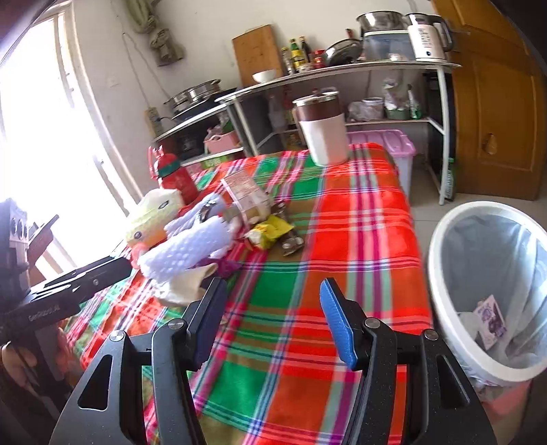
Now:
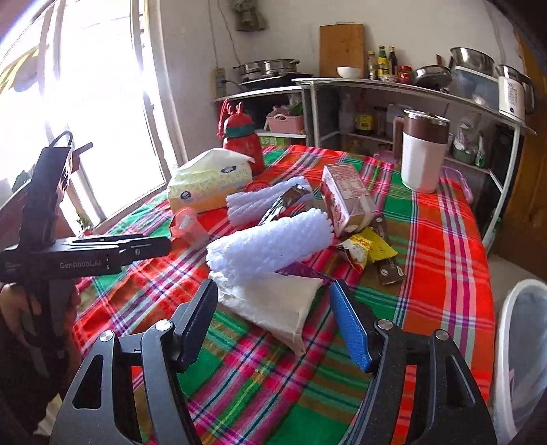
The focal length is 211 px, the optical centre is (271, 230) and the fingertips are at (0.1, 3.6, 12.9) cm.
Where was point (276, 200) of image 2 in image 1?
[195, 218]
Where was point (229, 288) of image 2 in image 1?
[160, 286]
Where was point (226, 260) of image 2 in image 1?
[150, 268]
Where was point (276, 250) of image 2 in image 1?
[179, 254]
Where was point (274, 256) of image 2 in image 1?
[179, 258]
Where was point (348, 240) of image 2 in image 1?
[251, 230]
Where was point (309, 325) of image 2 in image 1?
[230, 301]
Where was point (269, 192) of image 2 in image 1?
[191, 214]
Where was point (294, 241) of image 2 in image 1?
[192, 244]
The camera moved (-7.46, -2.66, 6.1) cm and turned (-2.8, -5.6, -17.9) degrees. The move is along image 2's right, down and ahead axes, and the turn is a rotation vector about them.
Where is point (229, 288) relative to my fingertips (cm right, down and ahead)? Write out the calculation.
In image 1: (160, 286)
Lens distortion: too large to triangulate
Depth by eye: about 13.8 cm
Right of the camera: about -2.9 cm
Down from the camera: about 3.9 cm
From the fingertips = (right, down, depth) - fingertips = (-2.9, 3.9, 13.8) - (0.1, 3.6, 12.9) = (-3.0, 0.3, 0.9) cm
If I closed now, would that point be between the fingertips? maybe
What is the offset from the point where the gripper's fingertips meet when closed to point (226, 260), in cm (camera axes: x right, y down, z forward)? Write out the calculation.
In image 1: (150, 268)
Lens distortion: too large to triangulate
Depth by eye: about 12.7 cm
Right of the camera = (x - centre x) * depth / focal length = (226 - 271) * 12.7 / 211 = -2.7 cm
Down from the camera = (y - centre y) * depth / focal length = (260 - 230) * 12.7 / 211 = 1.8 cm
From the fingertips = (right, down, depth) - fingertips = (-2.7, 1.8, 12.7) - (0.1, 3.6, 12.9) = (-2.8, -1.8, -0.2) cm
If I closed now, would that point be between the fingertips? no
